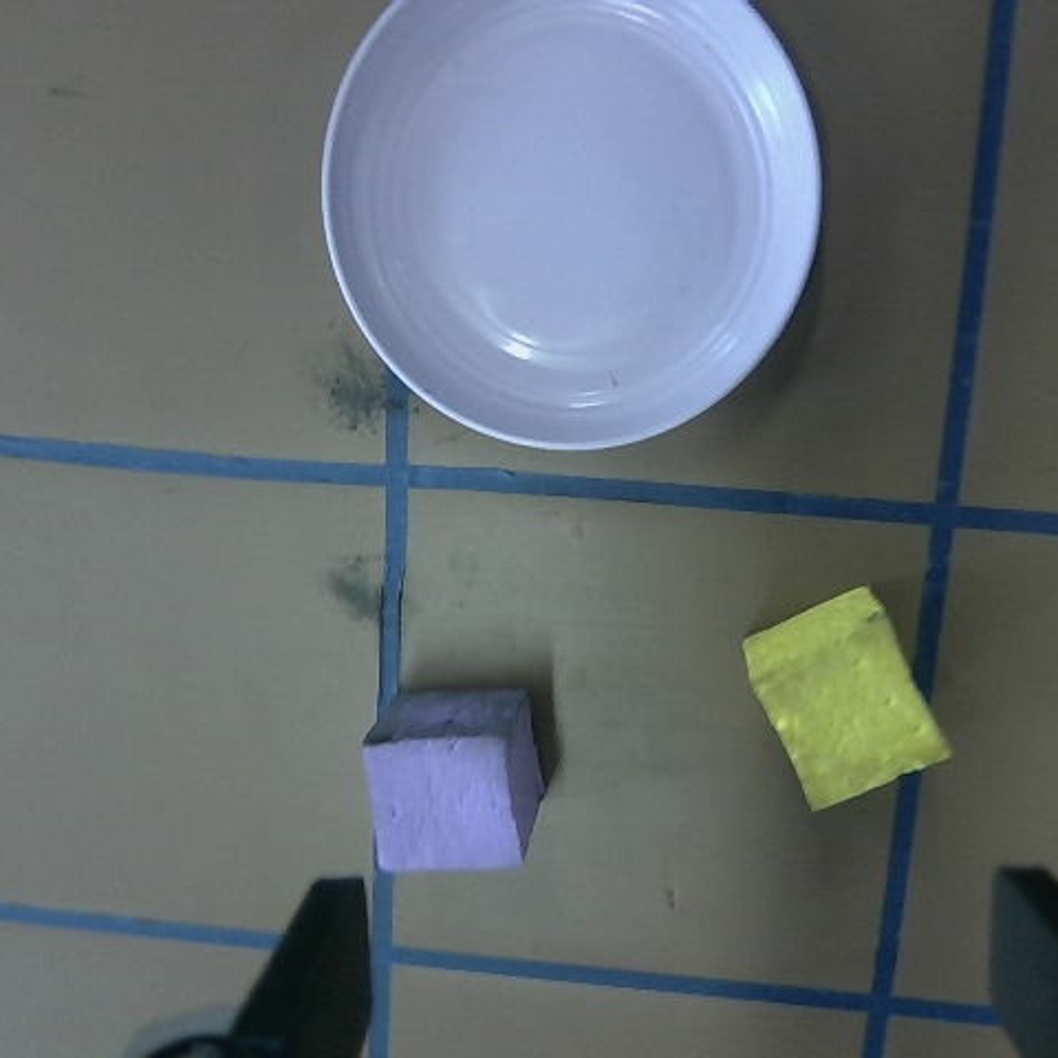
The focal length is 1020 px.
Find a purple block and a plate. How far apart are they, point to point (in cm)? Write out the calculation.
Purple block: pixel (450, 754), depth ~ 41.3 cm
Plate: pixel (574, 186), depth ~ 42.6 cm
Difference in the image plane ~ 24.0 cm
Depth difference = 42.6 - 41.3 = 1.3 cm
Distance = sqrt(difference in the image plane**2 + depth difference**2) = sqrt(24.0**2 + 1.3**2) = 24.0 cm
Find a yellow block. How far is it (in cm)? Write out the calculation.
Pixel: (829, 673)
Edge pixels: (802, 614), (882, 783)
Size in pixels = sqrt((882 - 802)**2 + (783 - 614)**2) = 187 px
Actual size ~ 7.7 cm
Distance from the camera = focal length * actual size / size in pixels = 1020 * 7.7 / 187 = 42.0 cm
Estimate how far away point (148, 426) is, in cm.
45.9
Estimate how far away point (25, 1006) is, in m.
0.516
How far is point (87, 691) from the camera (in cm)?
48.3
